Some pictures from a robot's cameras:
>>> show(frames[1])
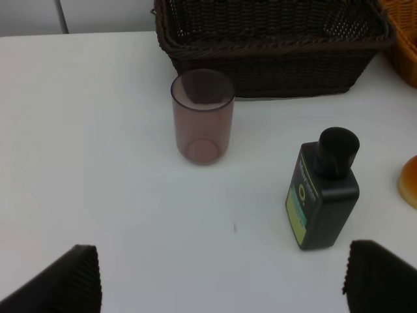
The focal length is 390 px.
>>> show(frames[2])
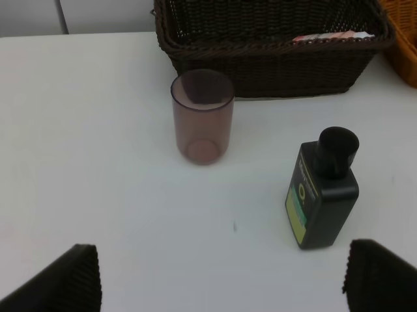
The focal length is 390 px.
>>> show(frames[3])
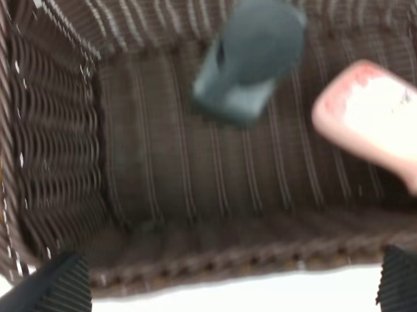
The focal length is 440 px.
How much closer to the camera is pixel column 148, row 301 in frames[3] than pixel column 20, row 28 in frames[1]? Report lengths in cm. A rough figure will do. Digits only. 34
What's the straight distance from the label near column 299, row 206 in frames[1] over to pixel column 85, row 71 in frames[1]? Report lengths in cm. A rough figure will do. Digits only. 37
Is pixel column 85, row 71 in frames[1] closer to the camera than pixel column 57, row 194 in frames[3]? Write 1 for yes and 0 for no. 0
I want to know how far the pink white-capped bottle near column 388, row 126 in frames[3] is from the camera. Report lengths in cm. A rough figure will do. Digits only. 25
